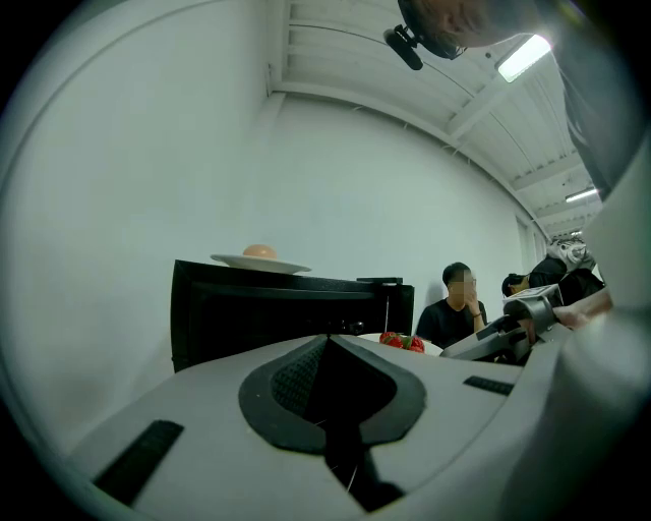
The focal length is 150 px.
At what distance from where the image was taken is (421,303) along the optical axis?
3.440 ft

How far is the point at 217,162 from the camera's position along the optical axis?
0.631 meters

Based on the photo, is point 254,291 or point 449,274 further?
point 449,274

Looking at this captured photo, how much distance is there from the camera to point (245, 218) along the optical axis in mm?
879

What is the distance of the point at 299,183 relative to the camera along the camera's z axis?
0.979 m

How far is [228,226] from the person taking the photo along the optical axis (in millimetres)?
837

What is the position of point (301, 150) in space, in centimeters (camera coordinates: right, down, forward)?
(-19.3, -81.6, 100.4)

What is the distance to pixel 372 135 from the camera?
1.135 m

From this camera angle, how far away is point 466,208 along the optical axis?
1246 mm

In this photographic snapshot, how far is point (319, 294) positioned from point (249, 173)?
41.50 inches

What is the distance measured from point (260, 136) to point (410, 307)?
4.545ft

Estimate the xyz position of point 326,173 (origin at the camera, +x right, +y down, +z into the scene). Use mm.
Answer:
(-9, -614, 1022)

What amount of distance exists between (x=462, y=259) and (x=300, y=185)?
1.532 metres

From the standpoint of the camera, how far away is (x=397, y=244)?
1.057 metres

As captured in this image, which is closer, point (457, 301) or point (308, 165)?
point (457, 301)

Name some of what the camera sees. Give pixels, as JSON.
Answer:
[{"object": "fridge", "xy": [254, 311]}]

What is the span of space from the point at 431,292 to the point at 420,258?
0.290 metres

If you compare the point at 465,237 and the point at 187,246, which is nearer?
the point at 187,246
